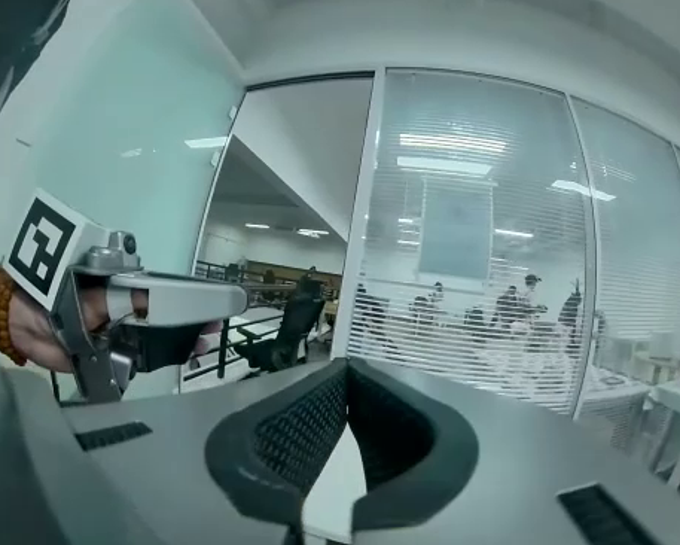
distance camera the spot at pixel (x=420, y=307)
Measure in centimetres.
about 88.3 cm
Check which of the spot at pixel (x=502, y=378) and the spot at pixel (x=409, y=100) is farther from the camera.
the spot at pixel (x=409, y=100)
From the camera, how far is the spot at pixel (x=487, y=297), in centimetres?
about 81.3 cm
